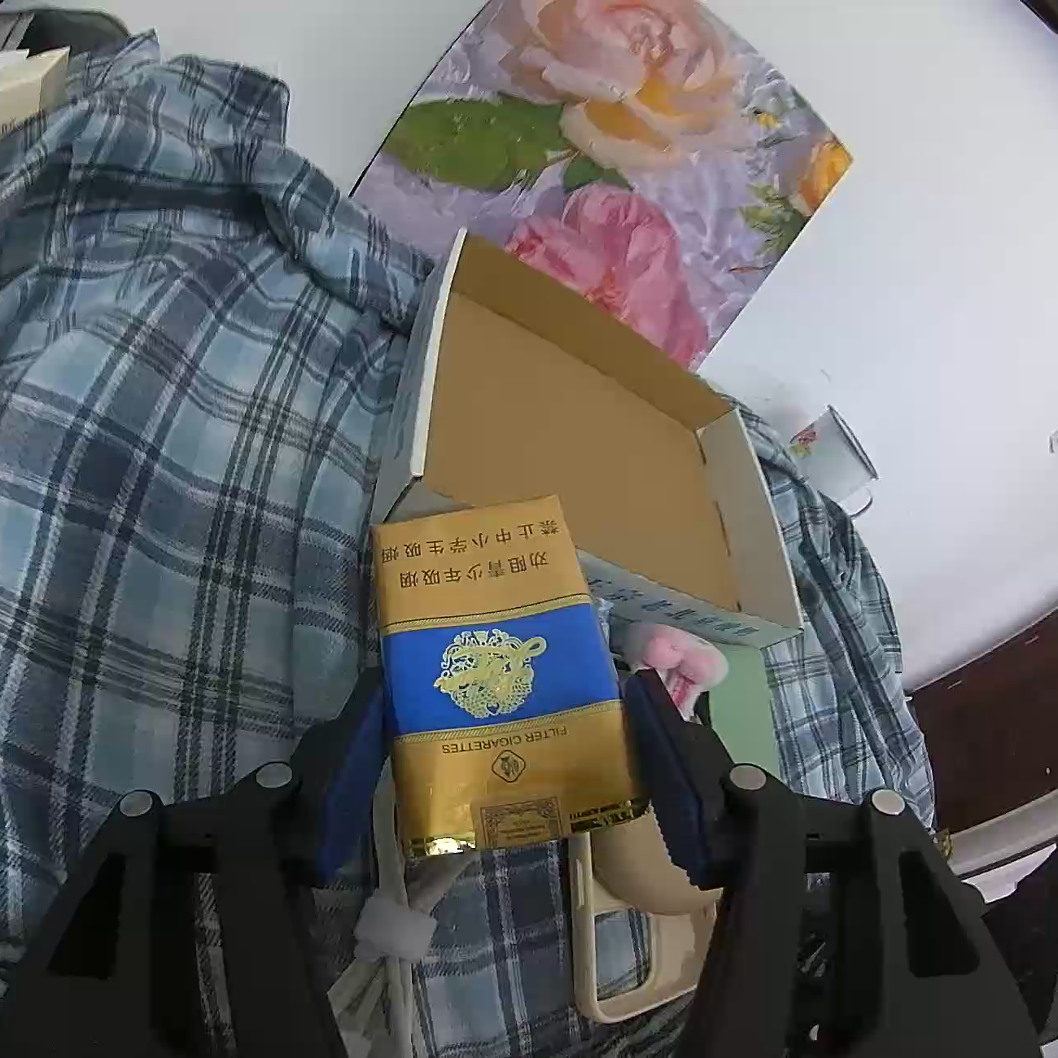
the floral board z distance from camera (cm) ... 24.8
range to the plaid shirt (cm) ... 12.6
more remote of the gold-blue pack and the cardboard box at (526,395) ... cardboard box
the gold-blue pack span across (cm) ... 4.8
